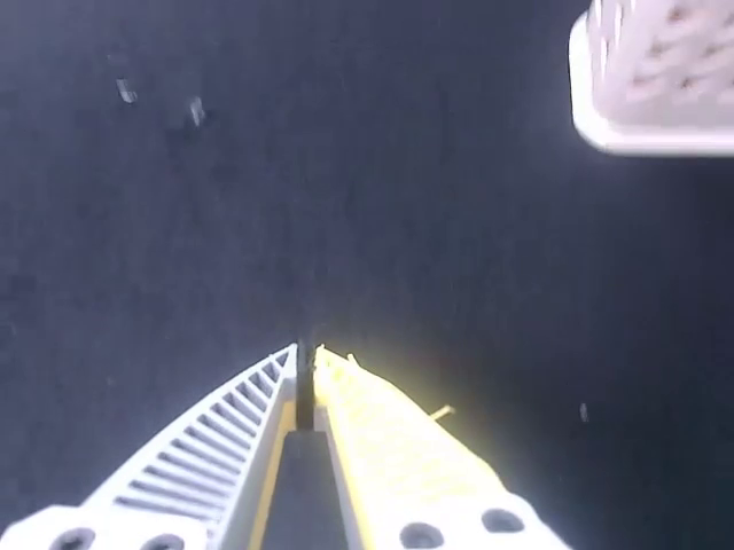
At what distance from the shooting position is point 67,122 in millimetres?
230

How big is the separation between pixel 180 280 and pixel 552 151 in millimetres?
154

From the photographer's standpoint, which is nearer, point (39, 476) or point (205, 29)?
point (39, 476)

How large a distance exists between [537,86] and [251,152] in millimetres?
122

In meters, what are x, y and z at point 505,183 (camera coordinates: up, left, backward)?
(0.033, -0.059, -0.203)

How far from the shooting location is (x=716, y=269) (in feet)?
0.61

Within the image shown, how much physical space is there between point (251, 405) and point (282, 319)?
0.09m

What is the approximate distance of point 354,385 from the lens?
107 mm

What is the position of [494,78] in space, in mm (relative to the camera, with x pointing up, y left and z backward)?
(80, -60, -220)

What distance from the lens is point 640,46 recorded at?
18.0 centimetres

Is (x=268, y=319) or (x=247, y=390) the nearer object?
(x=247, y=390)

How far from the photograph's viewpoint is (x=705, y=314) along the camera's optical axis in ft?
0.60

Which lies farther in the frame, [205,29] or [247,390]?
[205,29]

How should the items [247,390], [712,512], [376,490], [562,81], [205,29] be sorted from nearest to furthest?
1. [376,490]
2. [247,390]
3. [712,512]
4. [562,81]
5. [205,29]

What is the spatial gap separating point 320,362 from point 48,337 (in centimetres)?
13.6

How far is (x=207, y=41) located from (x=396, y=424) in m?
0.21

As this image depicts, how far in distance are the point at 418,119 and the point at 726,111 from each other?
0.378 feet

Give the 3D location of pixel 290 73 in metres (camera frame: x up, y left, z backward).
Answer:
(0.085, 0.027, -0.229)

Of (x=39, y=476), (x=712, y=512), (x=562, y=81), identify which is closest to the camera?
(x=712, y=512)

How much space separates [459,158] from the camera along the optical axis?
0.21 m

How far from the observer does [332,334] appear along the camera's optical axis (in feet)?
0.62

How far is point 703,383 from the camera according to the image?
0.17m

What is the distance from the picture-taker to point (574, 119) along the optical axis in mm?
210
